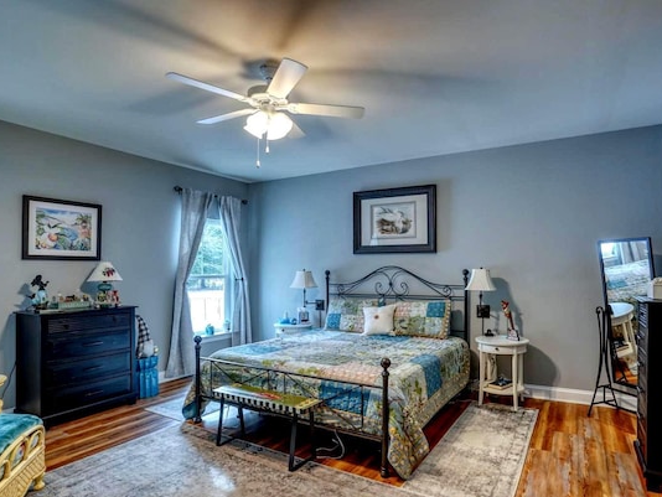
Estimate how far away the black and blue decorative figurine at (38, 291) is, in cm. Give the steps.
Edges: (40, 274), (37, 308)
Real span ≈ 32.5 cm
Apparent span = √((40 − 37)² + (308 − 274)²) = 34 px
Focal length ≈ 400 px
Depth = focal length × real span ÷ apparent span = 400 × 32.5 ÷ 34 = 382.4 cm
